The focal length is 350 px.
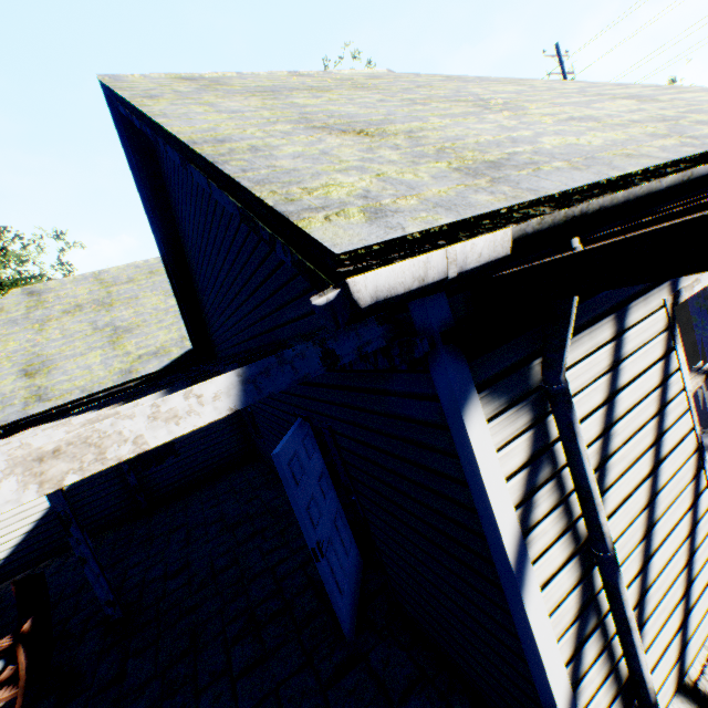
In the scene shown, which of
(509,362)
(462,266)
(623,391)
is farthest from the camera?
(623,391)

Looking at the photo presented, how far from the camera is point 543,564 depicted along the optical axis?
1.93m

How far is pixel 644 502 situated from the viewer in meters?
2.40

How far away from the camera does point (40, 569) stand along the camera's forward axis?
834 cm

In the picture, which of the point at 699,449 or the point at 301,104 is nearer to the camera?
the point at 699,449

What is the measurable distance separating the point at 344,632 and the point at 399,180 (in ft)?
14.0

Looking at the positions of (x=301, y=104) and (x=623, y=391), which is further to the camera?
(x=301, y=104)

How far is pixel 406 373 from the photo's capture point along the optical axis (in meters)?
2.01

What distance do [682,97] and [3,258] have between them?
30.2m

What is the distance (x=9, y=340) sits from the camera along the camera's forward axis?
10.5 meters

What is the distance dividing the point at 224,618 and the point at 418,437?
14.7 feet

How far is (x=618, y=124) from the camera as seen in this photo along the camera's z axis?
10.5 feet

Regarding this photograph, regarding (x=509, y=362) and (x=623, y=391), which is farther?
(x=623, y=391)

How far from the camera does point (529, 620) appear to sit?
1843mm

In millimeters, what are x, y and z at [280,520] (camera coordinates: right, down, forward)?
(-1382, 3129, 6652)

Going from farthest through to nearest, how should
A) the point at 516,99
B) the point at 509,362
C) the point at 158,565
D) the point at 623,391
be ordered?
the point at 158,565, the point at 516,99, the point at 623,391, the point at 509,362

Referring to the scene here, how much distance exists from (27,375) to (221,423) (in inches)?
201

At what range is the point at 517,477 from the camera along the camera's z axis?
6.13 feet

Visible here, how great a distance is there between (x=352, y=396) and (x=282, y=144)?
1.84 meters

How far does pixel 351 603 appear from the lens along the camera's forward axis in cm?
397

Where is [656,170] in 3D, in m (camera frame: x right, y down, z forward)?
(1.86, -1.13, 2.18)

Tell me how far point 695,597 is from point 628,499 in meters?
1.21

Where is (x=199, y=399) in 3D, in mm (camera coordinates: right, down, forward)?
(-638, 190, 1463)
